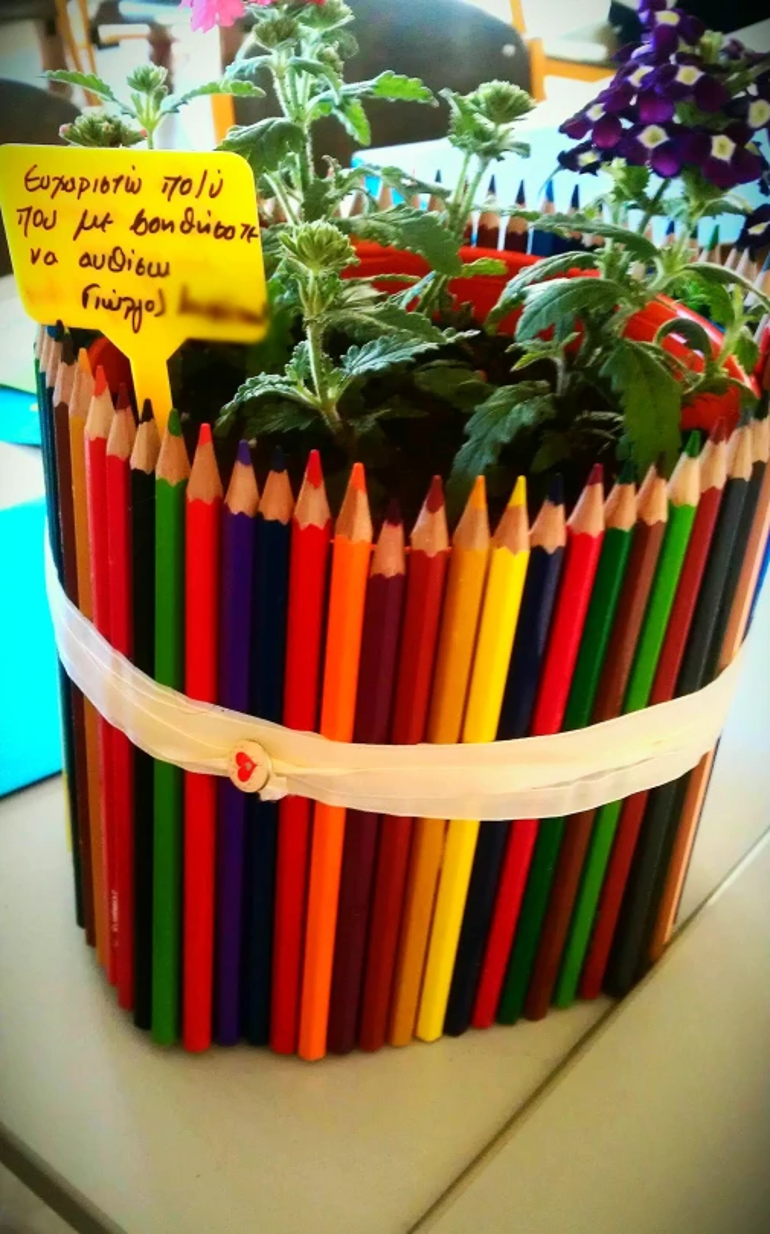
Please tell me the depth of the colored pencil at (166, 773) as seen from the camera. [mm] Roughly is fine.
Maybe 462 mm.
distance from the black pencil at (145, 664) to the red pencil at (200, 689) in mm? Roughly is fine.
Just about 20 mm.
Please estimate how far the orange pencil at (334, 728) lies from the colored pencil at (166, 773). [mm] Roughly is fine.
About 55 mm.
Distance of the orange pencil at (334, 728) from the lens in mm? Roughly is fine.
Estimated at 440 mm.
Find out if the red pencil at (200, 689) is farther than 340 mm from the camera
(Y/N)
Y
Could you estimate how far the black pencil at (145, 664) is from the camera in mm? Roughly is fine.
I'd say 456 mm.
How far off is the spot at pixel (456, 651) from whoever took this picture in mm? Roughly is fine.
Depth: 430 mm.
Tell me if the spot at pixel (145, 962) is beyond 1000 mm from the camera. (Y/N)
N
